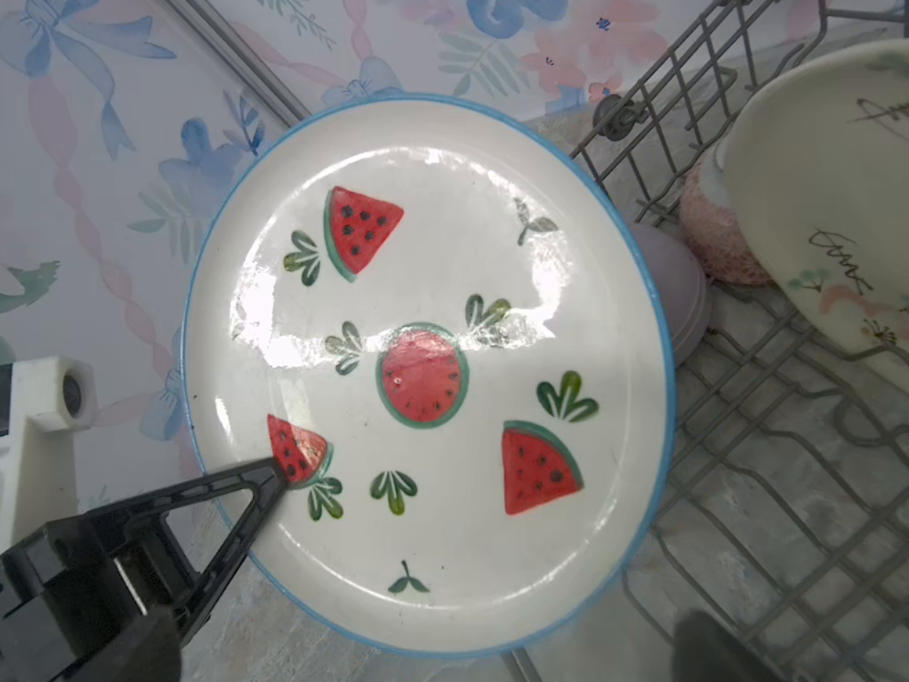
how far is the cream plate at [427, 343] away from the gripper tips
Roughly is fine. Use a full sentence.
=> From the end effector fingertips to the cream plate at [427, 343] it is 13 cm.
